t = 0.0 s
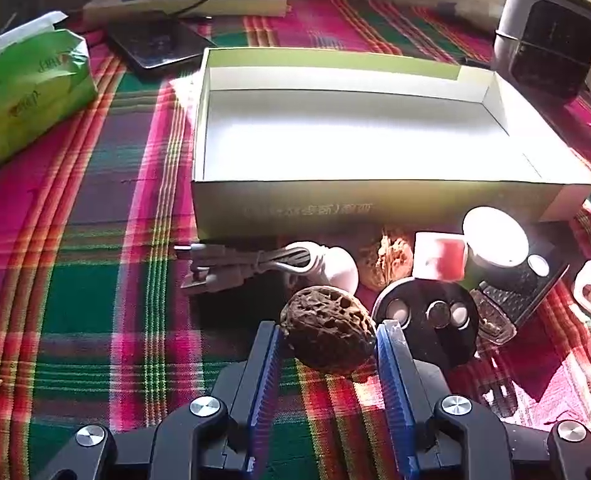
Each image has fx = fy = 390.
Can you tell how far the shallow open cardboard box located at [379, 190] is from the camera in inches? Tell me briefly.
About 6.7 inches from the camera.
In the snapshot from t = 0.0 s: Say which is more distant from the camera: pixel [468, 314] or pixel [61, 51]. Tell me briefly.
Pixel [61, 51] is more distant.
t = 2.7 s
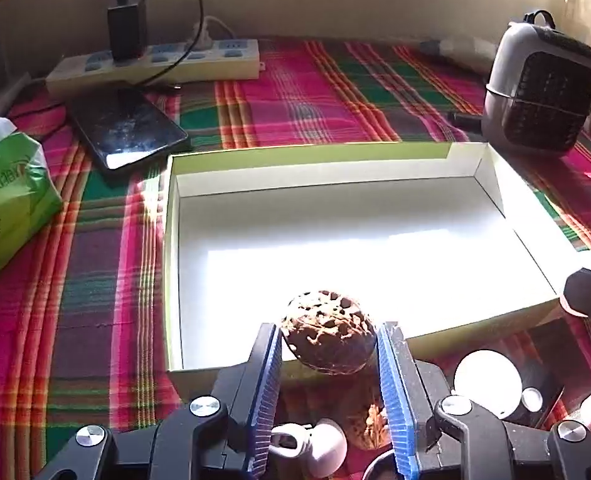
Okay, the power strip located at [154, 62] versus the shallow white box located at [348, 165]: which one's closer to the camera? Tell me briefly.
The shallow white box, I think.
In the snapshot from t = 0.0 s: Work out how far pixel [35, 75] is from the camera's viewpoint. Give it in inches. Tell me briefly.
Around 8.2 inches.
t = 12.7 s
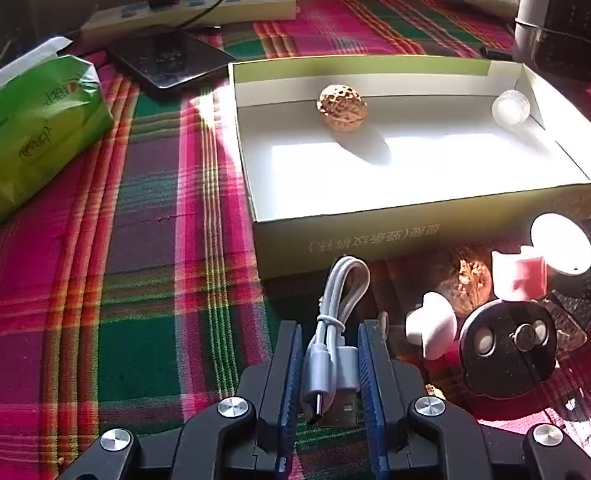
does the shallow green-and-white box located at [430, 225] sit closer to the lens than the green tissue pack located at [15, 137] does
yes
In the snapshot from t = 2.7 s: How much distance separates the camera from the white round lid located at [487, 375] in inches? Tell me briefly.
It's about 5.9 inches away.
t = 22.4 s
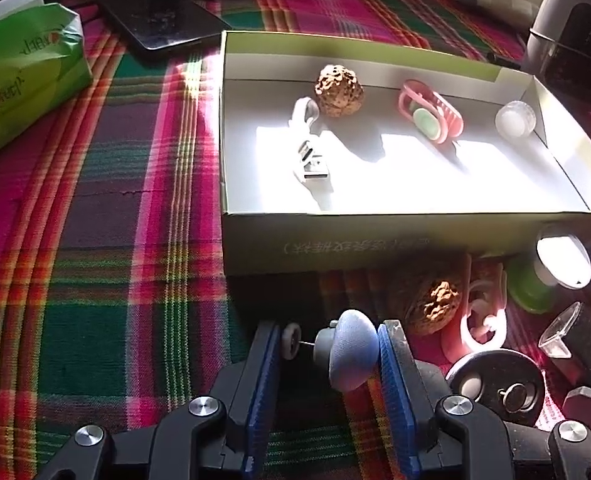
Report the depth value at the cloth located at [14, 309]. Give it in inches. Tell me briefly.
Estimated at 5.0 inches.
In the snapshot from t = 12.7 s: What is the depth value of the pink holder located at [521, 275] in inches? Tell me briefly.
4.9 inches or so.
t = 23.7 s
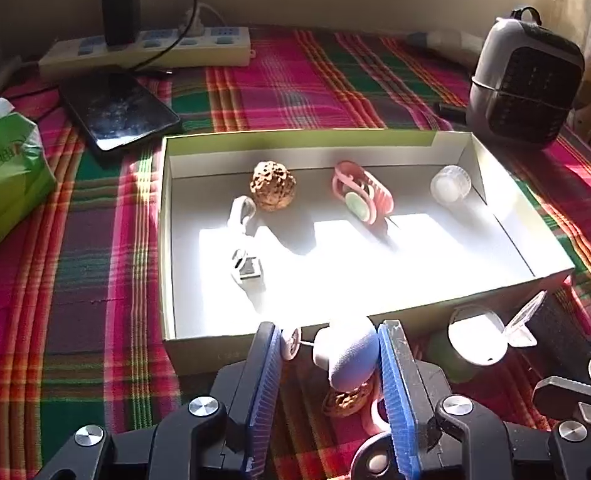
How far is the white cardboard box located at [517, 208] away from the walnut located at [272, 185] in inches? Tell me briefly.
About 7.0 inches, straight-line.
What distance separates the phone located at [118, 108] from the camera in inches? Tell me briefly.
Estimated at 12.0 inches.
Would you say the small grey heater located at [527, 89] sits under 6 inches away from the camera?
no
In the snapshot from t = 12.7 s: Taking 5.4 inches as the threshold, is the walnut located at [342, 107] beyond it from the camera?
yes
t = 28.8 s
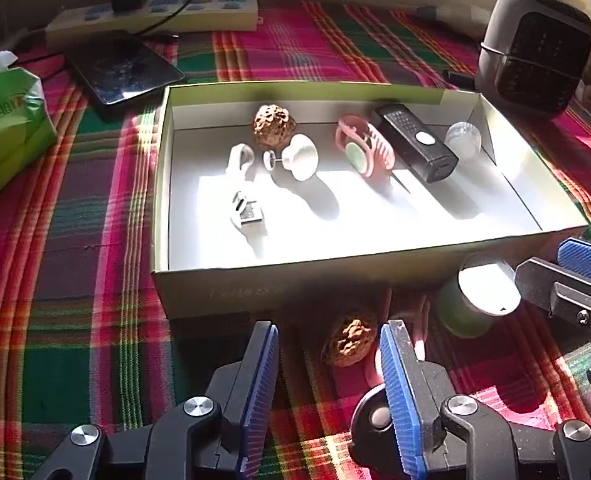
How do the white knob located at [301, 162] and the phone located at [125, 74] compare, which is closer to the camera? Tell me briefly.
Should be the white knob.
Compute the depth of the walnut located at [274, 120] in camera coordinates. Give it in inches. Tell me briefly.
I'd say 8.9 inches.
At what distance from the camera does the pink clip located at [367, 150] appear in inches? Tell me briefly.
Around 9.2 inches.
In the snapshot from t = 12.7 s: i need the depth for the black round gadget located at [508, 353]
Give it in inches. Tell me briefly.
The depth is 5.1 inches.
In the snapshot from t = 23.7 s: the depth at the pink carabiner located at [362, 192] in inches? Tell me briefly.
Close to 9.8 inches.
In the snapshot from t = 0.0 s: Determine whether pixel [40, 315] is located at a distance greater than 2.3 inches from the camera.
yes
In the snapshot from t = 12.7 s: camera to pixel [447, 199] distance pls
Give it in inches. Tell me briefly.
5.9 inches or so.
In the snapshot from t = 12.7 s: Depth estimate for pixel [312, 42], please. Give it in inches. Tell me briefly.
13.2 inches.
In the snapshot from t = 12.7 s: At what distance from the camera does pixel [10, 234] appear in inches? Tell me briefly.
I'd estimate 7.3 inches.
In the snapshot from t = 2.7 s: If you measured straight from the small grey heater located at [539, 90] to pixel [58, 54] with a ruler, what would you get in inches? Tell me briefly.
Best guess: 23.6 inches.
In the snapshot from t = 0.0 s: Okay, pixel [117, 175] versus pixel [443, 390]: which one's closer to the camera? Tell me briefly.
Going with pixel [443, 390].
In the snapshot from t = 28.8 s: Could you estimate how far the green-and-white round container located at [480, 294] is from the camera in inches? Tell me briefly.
Somewhere near 6.1 inches.
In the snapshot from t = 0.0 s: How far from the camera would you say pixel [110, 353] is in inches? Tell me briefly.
I'd say 5.6 inches.
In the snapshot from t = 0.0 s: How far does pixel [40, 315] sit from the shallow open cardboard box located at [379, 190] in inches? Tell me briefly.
Approximately 6.6 inches.
